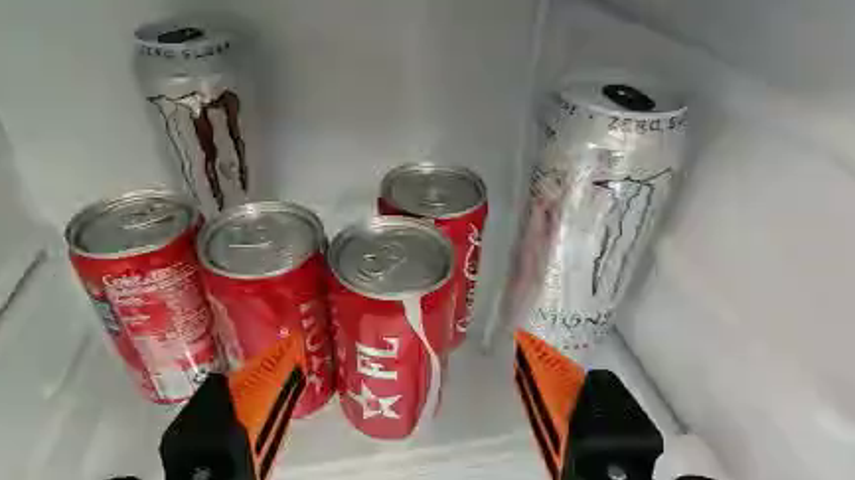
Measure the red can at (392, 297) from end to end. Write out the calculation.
True size: about 10.8 cm
Endpoints: (389, 217), (398, 436)
Apparent size = sqrt((398 - 389)^2 + (436 - 217)^2) = 219 px
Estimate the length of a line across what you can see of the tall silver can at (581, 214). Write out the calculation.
True size: about 5.9 cm
Endpoints: (525, 205), (653, 227)
Apparent size = sqrt((653 - 525)^2 + (227 - 205)^2) = 130 px
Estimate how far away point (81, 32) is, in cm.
28.7
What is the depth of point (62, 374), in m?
0.348
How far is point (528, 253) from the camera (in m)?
0.251
